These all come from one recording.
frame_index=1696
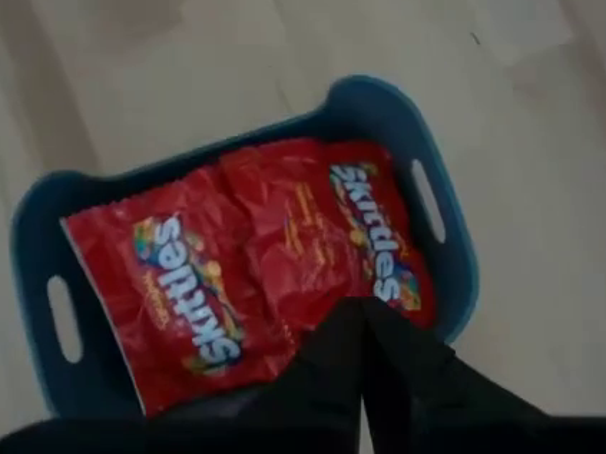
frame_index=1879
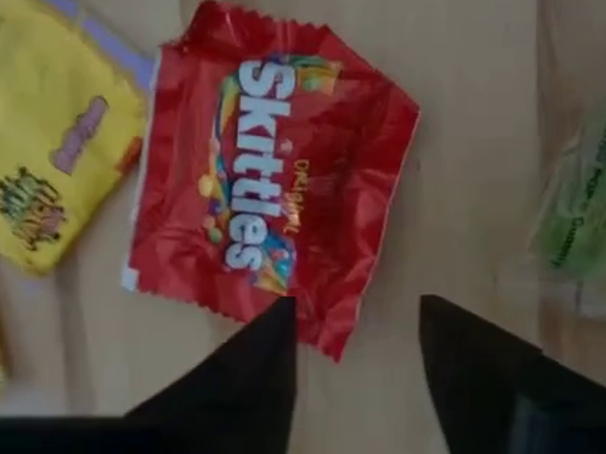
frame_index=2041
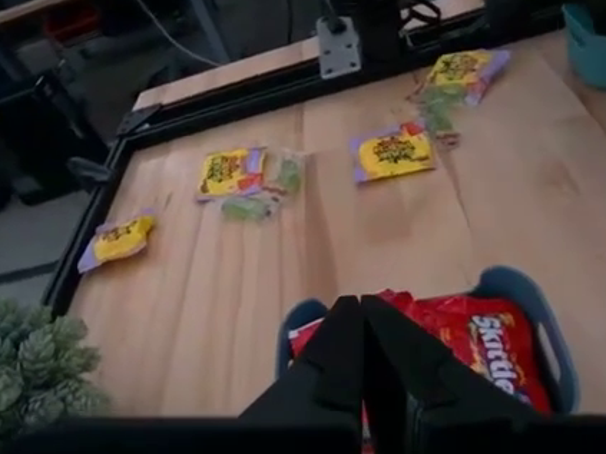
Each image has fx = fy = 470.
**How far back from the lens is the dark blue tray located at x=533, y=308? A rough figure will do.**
26 centimeters

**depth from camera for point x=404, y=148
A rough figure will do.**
46 centimeters

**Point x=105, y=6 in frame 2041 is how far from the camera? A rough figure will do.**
273 centimeters

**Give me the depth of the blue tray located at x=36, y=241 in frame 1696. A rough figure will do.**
17 centimeters

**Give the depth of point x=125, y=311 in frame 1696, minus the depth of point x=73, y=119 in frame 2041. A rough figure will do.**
-206 centimeters

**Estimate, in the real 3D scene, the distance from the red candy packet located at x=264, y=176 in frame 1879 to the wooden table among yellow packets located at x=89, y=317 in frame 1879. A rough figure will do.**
8 centimeters

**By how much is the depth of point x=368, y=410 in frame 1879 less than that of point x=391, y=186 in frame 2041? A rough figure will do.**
30 centimeters

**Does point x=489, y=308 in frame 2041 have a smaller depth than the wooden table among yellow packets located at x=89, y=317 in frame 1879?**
no

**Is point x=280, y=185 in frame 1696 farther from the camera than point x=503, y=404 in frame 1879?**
yes

